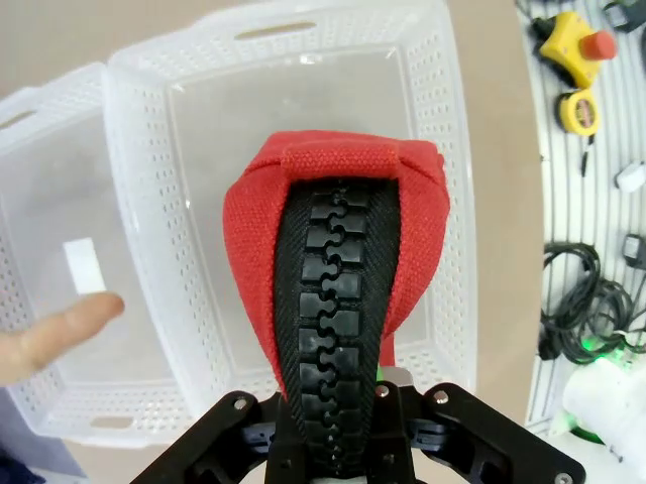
1. From the camera's point of view, is the point at (211, 314) or the point at (378, 314) farther away?
A) the point at (378, 314) B) the point at (211, 314)
B
2. Please compute the straight-line distance between the point at (396, 390) and the point at (605, 104).
A) 1031mm B) 1919mm C) 3570mm D) 554mm
D
3. Give me the range from the camera to the point at (396, 390).
A) 224mm B) 103mm C) 1053mm D) 486mm
B
4. Could you tell me how far apart the point at (387, 424) and the point at (378, 314) really are?
A) 36mm B) 54mm
A
5. what is distance of the point at (605, 104) to the camera
A) 398mm B) 757mm
A
6. Along the viewing direction, how far away is the point at (313, 293)?
A) 75mm B) 43mm
A
7. Report the depth value at the point at (387, 424).
A) 90mm B) 62mm
A
8. is the camera less than 100mm away from the point at (429, 218)
A) Yes B) No
A
